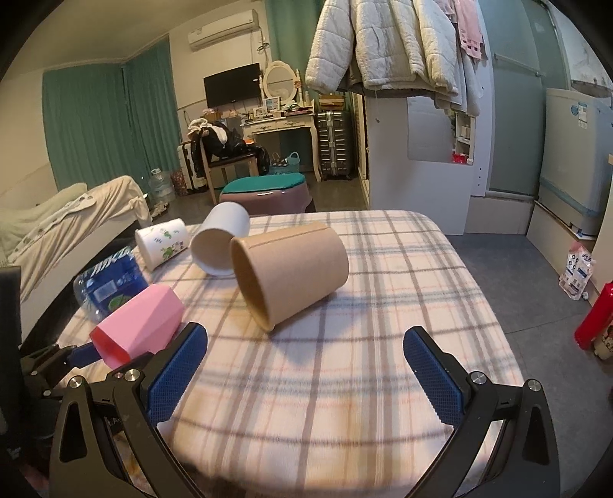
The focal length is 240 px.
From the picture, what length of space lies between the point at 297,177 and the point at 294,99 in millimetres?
1973

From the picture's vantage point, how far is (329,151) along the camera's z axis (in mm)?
2132

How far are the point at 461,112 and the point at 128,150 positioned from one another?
3.997 meters

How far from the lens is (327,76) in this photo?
70.5 cm

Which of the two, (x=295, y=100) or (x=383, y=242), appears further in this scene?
(x=295, y=100)

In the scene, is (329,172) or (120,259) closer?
(120,259)

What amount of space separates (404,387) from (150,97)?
4.008 m

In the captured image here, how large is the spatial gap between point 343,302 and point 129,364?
8.02 inches

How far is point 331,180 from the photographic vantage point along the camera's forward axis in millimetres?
2335

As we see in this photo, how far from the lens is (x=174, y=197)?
8.527 ft

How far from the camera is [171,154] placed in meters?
2.778

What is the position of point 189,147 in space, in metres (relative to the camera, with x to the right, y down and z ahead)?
(-1.351, -1.271, 2.276)

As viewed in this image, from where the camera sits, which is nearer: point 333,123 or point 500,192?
point 500,192

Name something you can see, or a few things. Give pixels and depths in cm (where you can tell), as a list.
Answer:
- purple stool [264,192]: 74.1 cm
- bed [69,215]

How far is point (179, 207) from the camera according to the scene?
2298 mm

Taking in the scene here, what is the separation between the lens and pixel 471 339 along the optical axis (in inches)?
6.55

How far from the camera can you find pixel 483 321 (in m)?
0.178

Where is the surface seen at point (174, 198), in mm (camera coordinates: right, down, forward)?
(-1676, -746, 2604)
